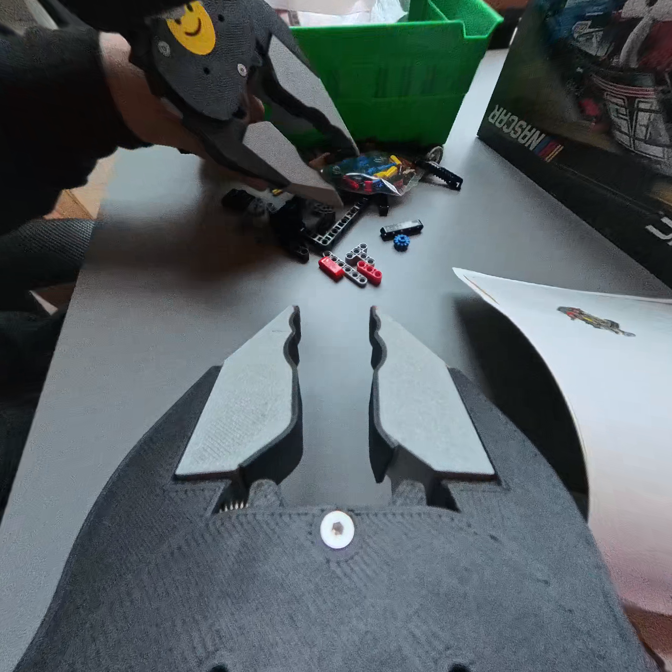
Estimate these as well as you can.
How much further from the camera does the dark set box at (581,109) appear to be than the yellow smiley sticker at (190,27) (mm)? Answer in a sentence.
The dark set box at (581,109) sits 89mm further back.

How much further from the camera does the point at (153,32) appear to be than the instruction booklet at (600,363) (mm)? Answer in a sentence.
The point at (153,32) sits 28mm further back.

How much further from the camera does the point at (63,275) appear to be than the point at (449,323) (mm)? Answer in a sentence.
The point at (63,275) sits 72mm further back.

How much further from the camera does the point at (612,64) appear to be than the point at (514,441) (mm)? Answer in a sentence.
The point at (612,64) sits 143mm further back.

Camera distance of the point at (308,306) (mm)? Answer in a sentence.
The camera is 217mm from the point at (308,306).

